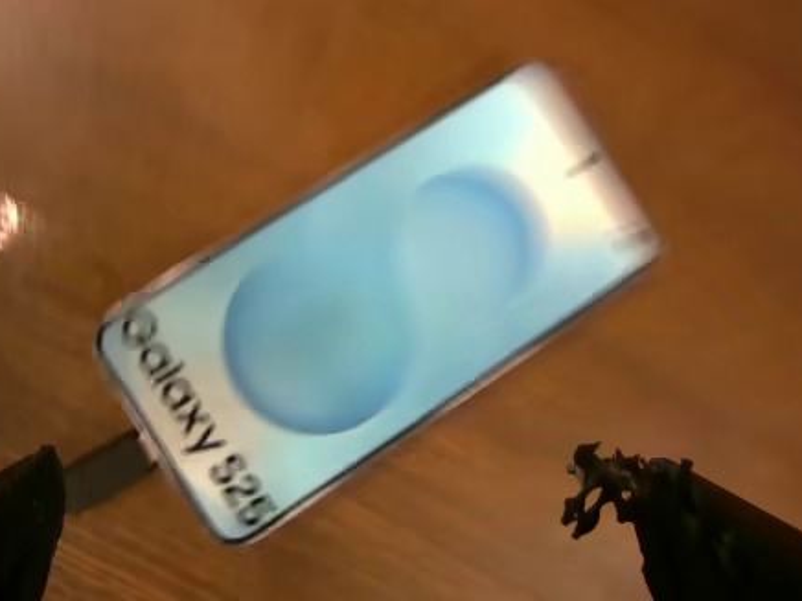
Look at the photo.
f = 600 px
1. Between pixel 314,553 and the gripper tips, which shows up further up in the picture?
The gripper tips
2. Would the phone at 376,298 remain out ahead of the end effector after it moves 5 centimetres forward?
Yes
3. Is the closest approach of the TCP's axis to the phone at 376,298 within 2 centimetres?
Yes
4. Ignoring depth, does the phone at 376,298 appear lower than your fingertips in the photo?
No
